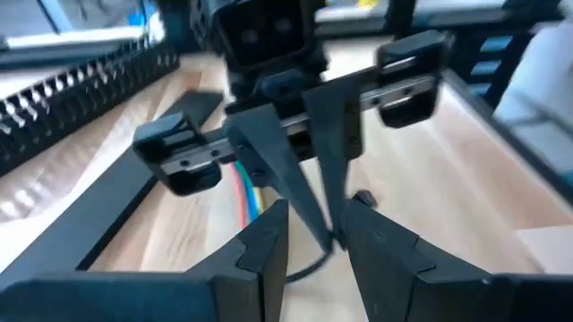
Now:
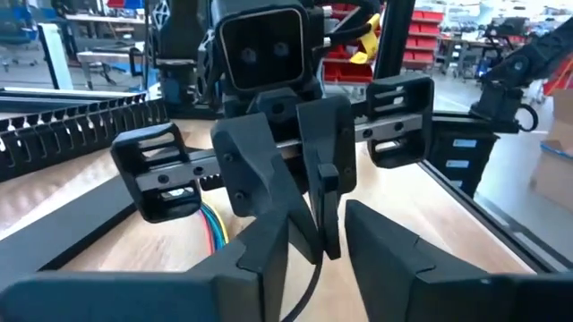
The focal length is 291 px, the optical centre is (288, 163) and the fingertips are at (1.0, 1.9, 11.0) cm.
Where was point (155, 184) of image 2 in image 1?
[178, 168]
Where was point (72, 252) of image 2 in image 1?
[120, 221]
